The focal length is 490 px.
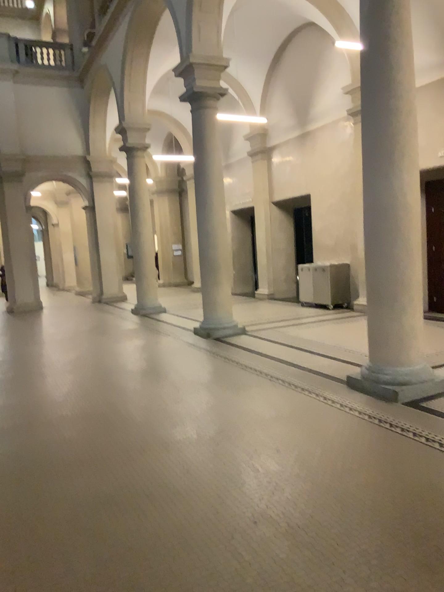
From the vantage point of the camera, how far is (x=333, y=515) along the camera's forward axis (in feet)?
9.15

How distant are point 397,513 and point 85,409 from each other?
3.10 meters

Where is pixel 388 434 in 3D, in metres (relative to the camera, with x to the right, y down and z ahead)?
(1.32, 1.14, 3.87)

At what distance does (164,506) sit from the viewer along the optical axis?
2.99m

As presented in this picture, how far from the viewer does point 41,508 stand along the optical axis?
306cm

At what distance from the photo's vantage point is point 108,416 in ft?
15.1

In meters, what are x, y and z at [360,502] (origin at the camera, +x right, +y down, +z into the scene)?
(0.83, 1.26, 2.92)

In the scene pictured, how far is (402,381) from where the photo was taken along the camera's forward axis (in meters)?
4.73

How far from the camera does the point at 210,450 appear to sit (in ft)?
12.3

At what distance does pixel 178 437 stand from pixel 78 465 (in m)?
0.81

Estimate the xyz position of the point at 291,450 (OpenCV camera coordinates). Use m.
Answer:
(0.53, 1.21, 3.67)

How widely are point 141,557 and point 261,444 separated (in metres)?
1.50

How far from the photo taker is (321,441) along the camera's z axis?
3811mm

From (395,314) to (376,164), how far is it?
4.82 ft

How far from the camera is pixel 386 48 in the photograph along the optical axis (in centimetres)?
460

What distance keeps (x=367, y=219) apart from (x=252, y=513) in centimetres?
307

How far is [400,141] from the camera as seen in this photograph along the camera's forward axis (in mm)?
4699
